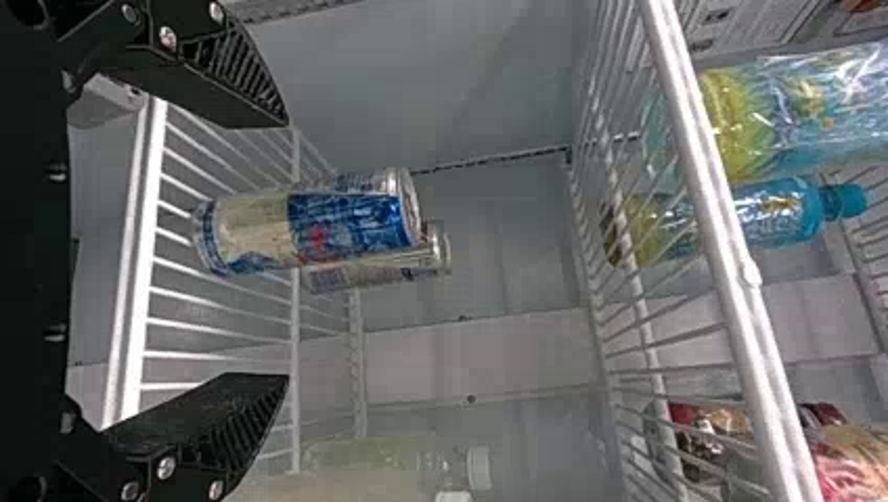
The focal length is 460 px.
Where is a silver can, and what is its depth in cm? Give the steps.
Position in the image: (424, 262)
Endpoints: (303, 275), (449, 246)
Apparent size = √((449 - 303)² + (275 - 246)²) = 149 px
True size ≈ 13.3 cm
Depth = focal length × true size / apparent size = 460 × 13.3 / 149 = 41.1 cm
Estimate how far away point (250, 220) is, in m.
0.271
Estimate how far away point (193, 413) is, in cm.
12.9
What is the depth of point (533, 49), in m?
0.378
